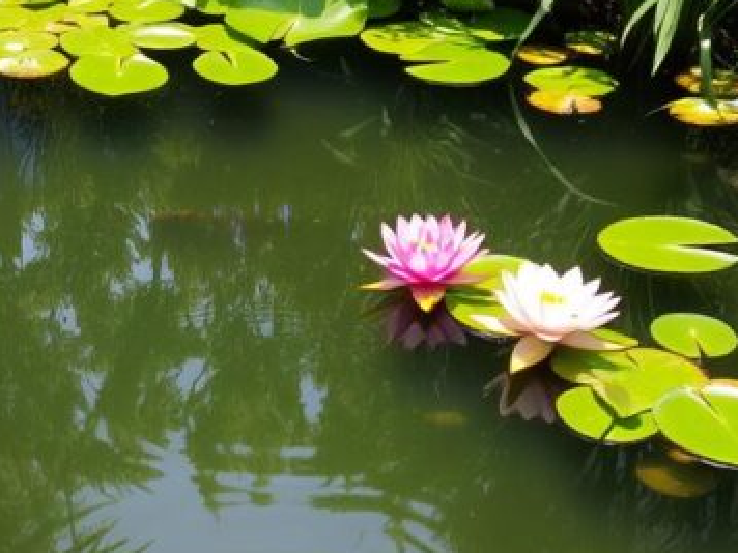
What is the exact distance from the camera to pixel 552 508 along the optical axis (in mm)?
2608

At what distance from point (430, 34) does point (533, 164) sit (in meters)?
0.68

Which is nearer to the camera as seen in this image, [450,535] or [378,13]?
[450,535]

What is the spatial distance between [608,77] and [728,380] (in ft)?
4.52

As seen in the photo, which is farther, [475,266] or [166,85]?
[166,85]

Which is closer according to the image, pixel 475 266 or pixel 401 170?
pixel 475 266

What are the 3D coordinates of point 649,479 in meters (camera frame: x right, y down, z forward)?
(0.46, 0.33, 2.67)

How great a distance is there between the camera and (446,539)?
2526 mm

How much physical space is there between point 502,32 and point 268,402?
1770mm

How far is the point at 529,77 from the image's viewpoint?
409 cm

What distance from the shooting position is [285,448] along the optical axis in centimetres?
272

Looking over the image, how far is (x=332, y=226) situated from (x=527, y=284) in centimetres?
66

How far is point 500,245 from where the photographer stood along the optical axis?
3377 millimetres

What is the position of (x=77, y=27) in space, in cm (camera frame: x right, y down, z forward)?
(-76, -65, 415)

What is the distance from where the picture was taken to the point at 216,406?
2.83 metres

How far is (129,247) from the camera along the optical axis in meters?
3.31

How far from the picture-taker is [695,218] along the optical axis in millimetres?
3535

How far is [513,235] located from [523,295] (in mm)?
580

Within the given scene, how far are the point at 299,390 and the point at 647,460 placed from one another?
62cm

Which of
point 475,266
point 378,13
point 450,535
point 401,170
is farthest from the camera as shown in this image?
point 378,13

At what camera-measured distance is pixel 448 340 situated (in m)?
3.03

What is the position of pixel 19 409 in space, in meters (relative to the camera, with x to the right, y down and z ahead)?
(-0.62, 0.23, 2.77)

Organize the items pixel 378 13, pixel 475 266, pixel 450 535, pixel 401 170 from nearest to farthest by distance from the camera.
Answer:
pixel 450 535, pixel 475 266, pixel 401 170, pixel 378 13
